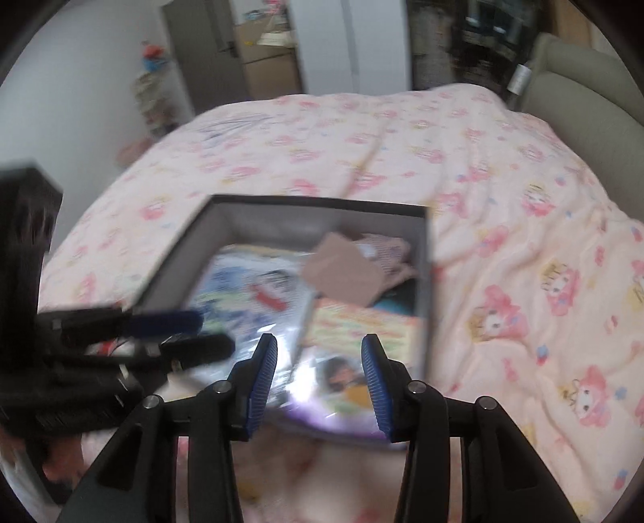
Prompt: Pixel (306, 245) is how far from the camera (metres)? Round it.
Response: Roughly 0.34 m.

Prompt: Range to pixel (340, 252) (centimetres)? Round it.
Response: Roughly 29 cm.

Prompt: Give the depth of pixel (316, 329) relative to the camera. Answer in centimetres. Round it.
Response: Roughly 25 cm.

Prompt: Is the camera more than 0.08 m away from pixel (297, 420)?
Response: Yes.

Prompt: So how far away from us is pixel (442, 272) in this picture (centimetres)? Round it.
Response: Roughly 30 cm.

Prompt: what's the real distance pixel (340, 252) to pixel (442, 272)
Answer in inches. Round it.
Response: Roughly 6 in.

